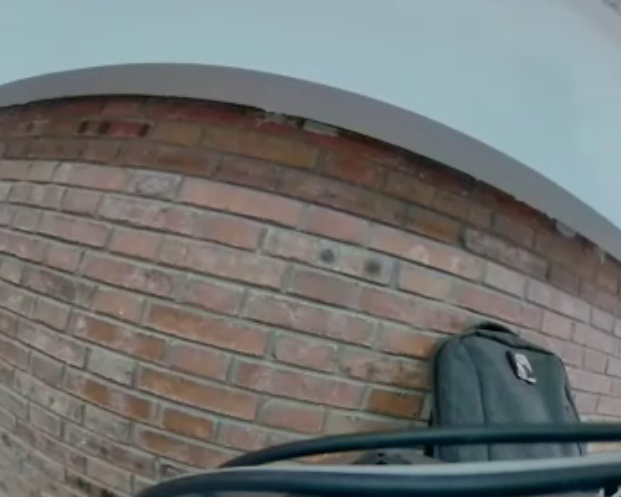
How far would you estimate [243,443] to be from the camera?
1.341 feet

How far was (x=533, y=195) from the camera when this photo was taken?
1.434 feet

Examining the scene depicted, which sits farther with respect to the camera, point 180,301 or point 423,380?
point 180,301

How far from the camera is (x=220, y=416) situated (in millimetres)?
423

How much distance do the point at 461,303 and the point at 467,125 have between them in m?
0.321

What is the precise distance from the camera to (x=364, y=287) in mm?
477

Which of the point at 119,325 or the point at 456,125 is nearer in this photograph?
the point at 456,125

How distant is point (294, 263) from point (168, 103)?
0.460m

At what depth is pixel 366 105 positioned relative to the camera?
1.401ft

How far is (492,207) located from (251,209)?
487mm

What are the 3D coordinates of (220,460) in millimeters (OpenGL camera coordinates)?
(-186, -371, -402)

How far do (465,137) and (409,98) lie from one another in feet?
0.354

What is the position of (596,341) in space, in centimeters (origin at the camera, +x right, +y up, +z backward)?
(72.9, -19.1, -43.2)

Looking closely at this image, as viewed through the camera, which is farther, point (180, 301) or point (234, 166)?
point (234, 166)

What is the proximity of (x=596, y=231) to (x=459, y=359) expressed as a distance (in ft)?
1.522

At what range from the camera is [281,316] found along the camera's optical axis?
0.466 metres

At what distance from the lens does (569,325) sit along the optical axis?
0.446m

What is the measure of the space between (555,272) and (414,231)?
370mm

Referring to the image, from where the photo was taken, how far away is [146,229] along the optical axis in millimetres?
513

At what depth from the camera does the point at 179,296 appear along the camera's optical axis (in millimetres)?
479

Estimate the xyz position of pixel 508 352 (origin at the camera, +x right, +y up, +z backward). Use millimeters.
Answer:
(341, -165, -365)
